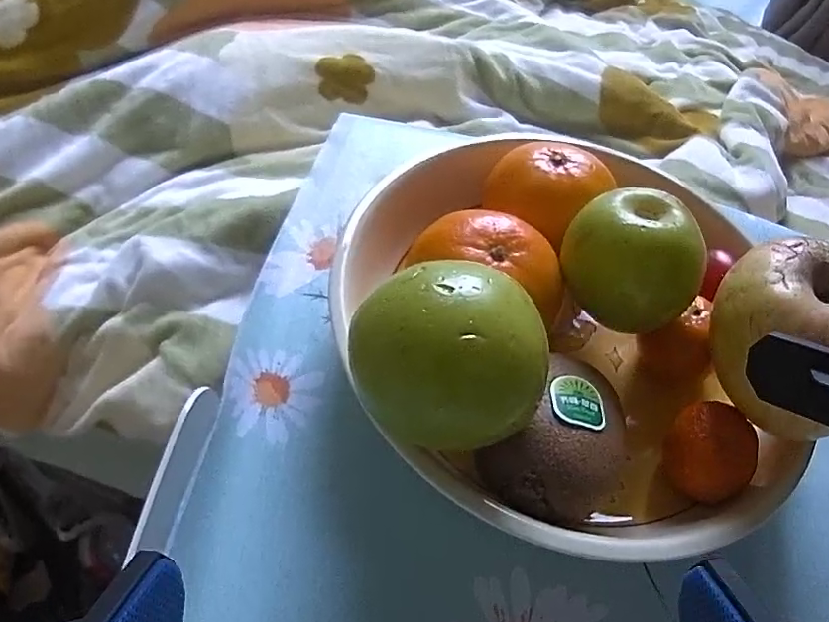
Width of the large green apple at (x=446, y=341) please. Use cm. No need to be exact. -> 5
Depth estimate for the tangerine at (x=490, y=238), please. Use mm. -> 203
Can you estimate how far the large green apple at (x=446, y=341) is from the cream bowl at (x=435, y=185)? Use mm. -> 131
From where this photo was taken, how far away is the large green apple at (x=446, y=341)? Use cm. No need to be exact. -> 15
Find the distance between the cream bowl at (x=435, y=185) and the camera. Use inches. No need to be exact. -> 10
